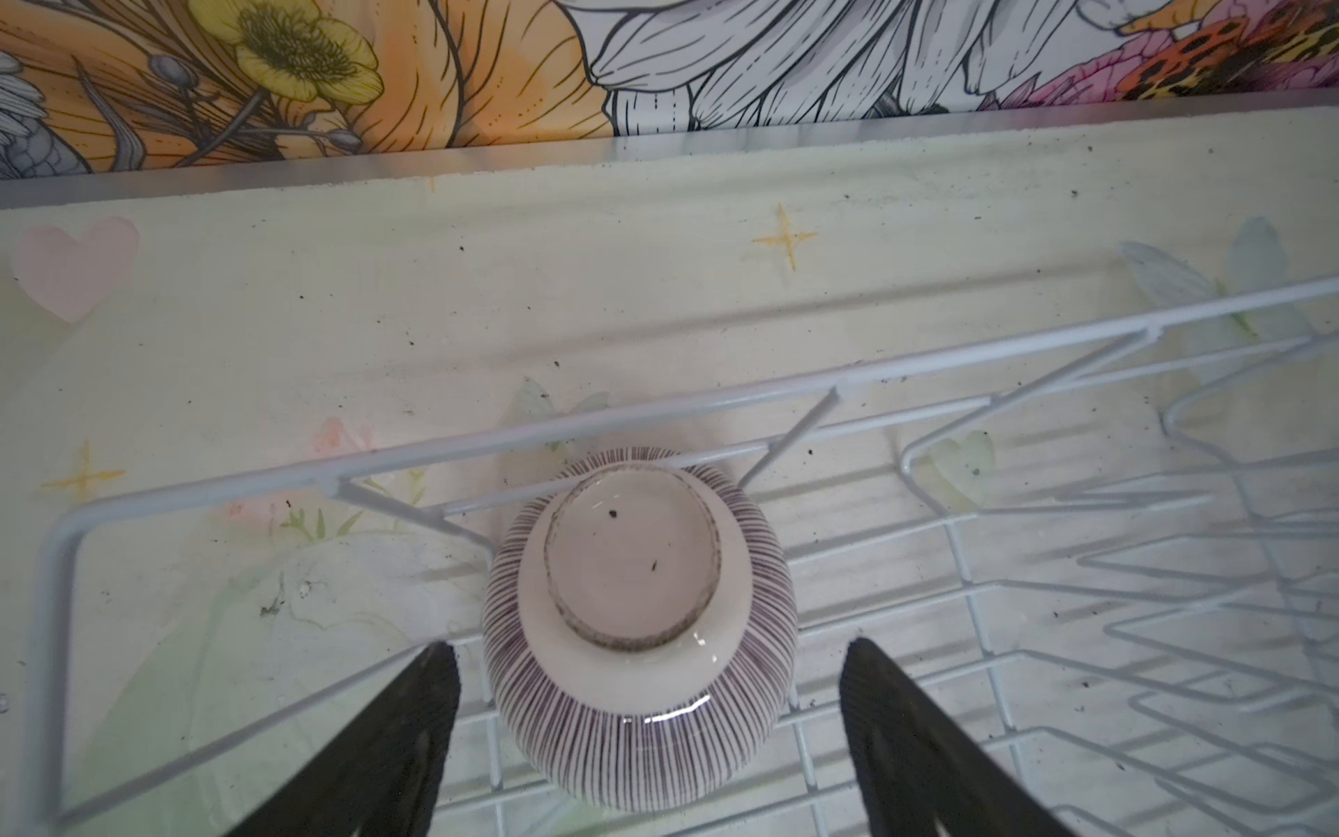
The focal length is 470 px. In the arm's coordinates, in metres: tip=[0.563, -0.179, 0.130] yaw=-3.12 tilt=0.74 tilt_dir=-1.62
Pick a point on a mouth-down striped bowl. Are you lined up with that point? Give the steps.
Mouth-down striped bowl: at (639, 727)
Going straight down, the gripper lands at: (642, 649)
Error right in the image ≈ 0.001 m
Error up in the image ≈ -0.020 m
Image right, in the arm's axes = (cos(yaw), sin(yaw)) = (cos(-3.12), sin(-3.12)) = (-1.000, -0.022)
Image up, in the arm's axes = (-sin(yaw), cos(yaw)) = (0.022, -1.000)
Move = error right × image right + error up × image up = 0.001 × (-1.000, -0.022) + (-0.020) × (0.022, -1.000) = (-0.001, 0.020) m
New position = tip + move = (0.563, -0.179) + (-0.001, 0.020) = (0.562, -0.159) m
Distance to move = √((-0.001)² + 0.020²) = 0.02002 m
Lined up (within 0.02 m)? 0.02002 ≥ 0.02, so no
